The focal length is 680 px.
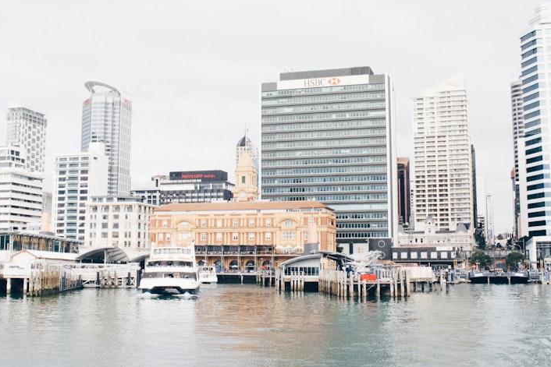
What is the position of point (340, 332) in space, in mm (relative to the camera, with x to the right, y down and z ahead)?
(5389, 12352, 56826)

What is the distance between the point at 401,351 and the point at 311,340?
7585 millimetres

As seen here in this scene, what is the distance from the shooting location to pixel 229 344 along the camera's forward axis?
49.8m

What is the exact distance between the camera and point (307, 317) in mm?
69085

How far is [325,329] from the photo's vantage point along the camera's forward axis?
58308 millimetres

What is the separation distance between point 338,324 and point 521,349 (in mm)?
18248

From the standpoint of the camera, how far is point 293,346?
48.7 m

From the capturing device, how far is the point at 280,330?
188 feet

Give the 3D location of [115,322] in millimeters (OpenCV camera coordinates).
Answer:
(-14697, 12866, 62629)

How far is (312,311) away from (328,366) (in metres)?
35.5

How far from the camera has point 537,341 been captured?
52.6m

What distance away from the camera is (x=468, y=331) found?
5820 cm

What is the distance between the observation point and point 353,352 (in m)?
46.4

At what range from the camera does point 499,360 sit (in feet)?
144

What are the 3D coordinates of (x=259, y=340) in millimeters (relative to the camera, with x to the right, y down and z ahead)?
(-1205, 11787, 51155)

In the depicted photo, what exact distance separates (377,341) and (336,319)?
16440 millimetres

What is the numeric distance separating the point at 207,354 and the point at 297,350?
637 cm
